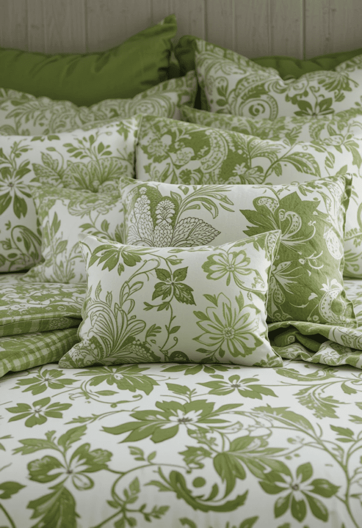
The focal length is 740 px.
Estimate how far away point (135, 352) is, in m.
1.402
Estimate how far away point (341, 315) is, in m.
1.521
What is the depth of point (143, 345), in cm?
139.5
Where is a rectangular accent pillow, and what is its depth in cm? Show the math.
Location: (252, 217)
Endpoints: (119, 189), (343, 265)
Size in the image = √((343 − 119)² + (265 − 189)²) = 237 px
Physical size ≈ 50.0 cm
Distance = focal length × physical size / size in the image = 740 × 50.0 / 237 = 156.1 cm
